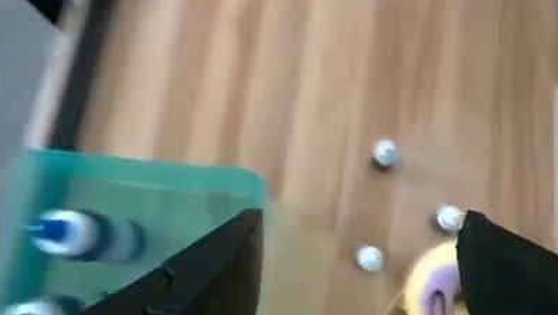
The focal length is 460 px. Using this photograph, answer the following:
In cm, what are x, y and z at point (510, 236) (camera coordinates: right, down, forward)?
(4.6, 1.6, 8.7)

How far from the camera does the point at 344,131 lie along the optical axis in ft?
1.296

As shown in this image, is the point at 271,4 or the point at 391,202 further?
the point at 271,4

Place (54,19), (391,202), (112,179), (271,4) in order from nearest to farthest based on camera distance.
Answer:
1. (391,202)
2. (112,179)
3. (271,4)
4. (54,19)

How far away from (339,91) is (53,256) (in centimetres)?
27.6

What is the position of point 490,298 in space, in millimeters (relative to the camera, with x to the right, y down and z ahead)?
(41, 27, 85)

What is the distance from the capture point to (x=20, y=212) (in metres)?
0.360

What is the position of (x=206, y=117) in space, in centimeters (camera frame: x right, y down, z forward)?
(-6.3, -3.6, 41.3)

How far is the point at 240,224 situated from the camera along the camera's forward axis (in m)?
0.096

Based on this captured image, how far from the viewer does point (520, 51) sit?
39.5 cm

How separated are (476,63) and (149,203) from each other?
311 mm

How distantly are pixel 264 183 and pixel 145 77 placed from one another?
14.9 centimetres

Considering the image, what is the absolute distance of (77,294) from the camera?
0.385m

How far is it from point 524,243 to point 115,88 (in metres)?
0.404

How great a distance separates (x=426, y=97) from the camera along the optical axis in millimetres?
394

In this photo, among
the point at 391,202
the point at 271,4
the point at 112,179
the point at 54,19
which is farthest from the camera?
the point at 54,19

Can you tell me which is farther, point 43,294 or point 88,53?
point 88,53

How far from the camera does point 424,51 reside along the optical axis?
405 mm

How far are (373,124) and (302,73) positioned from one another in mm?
79

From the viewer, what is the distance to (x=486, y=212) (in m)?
0.363

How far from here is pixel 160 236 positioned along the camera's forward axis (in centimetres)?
38.9

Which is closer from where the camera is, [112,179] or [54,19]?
[112,179]

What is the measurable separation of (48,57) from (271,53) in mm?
1106
